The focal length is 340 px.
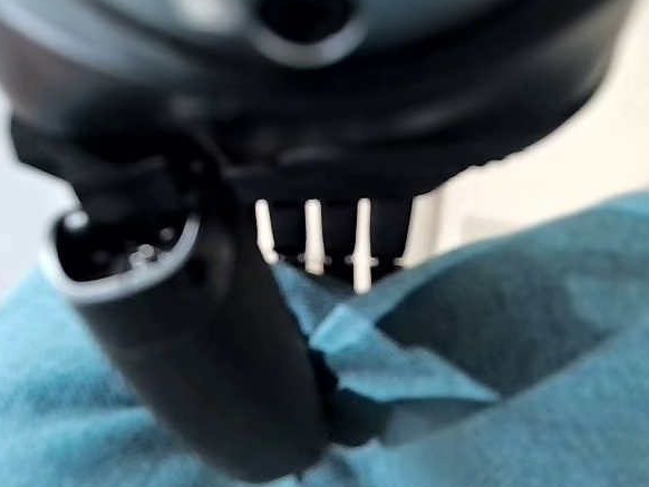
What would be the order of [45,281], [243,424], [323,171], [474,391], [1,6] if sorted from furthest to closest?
1. [45,281]
2. [474,391]
3. [243,424]
4. [323,171]
5. [1,6]

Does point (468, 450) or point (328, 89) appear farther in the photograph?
point (468, 450)

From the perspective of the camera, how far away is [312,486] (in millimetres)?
113

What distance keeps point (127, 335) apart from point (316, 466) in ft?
0.269

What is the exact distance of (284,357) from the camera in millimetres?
88

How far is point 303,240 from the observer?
15.1 cm

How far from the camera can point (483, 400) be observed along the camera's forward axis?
0.108 m

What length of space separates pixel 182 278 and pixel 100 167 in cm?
2.4

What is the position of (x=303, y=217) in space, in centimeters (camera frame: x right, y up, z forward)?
(-0.9, 1.1, 14.3)

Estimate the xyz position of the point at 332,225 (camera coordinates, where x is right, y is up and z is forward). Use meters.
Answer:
(0.004, 0.008, 0.144)

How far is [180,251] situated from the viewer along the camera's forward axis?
0.063m

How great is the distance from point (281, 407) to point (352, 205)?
80mm

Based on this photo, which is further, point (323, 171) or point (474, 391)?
point (474, 391)

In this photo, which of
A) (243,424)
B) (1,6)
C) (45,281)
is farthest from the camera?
(45,281)

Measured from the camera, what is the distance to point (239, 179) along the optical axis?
0.065 meters

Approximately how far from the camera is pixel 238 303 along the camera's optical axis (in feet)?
0.235

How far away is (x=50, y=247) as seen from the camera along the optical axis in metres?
0.066

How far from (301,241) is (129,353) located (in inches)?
3.57

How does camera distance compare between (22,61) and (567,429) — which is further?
(567,429)

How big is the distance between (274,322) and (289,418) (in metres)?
0.033

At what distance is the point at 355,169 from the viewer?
0.062 metres

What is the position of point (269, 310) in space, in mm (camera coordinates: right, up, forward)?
(-13, -16, 80)
